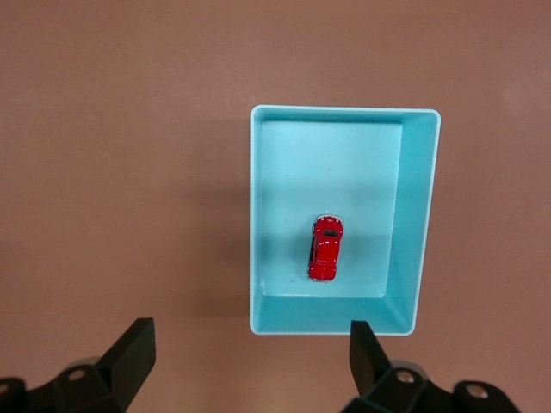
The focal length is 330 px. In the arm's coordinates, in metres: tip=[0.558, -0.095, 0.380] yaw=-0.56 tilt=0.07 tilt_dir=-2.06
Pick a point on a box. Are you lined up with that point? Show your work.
Box: pixel (413, 216)
Going straight down, the gripper lands at: (267, 200)
Offset right in the picture: about 0.211 m
Offset up in the picture: about -0.013 m
Picture right, in the arm's axes = (cos(yaw), sin(yaw)) = (cos(-0.56), sin(-0.56)) = (0.847, -0.531)
Picture up, in the arm's axes = (-sin(yaw), cos(yaw)) = (0.531, 0.847)
Move = offset right * picture right + offset up * picture up = 0.211 * (0.847, -0.531) + (-0.013) * (0.531, 0.847) = (0.172, -0.123) m
Target = tip + move = (0.558, -0.095) + (0.172, -0.123) = (0.730, -0.218) m
Length of the move = sqrt(0.172^2 + (-0.123)^2) = 0.211 m
Lined up (within 0.02 m)? 0.211 >= 0.02, so no
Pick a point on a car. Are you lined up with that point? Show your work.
Car: pixel (325, 249)
Going straight down, the gripper lands at: (267, 200)
Offset right in the picture: about 0.088 m
Offset up in the picture: about -0.067 m
Picture right, in the arm's axes = (cos(yaw), sin(yaw)) = (cos(-0.56), sin(-0.56)) = (0.847, -0.531)
Picture up, in the arm's axes = (-sin(yaw), cos(yaw)) = (0.531, 0.847)
Move = offset right * picture right + offset up * picture up = 0.088 * (0.847, -0.531) + (-0.067) * (0.531, 0.847) = (0.039, -0.103) m
Target = tip + move = (0.558, -0.095) + (0.039, -0.103) = (0.597, -0.198) m
Length of the move = sqrt(0.039^2 + (-0.103)^2) = 0.110 m
Lined up (within 0.02 m)? 0.110 >= 0.02, so no
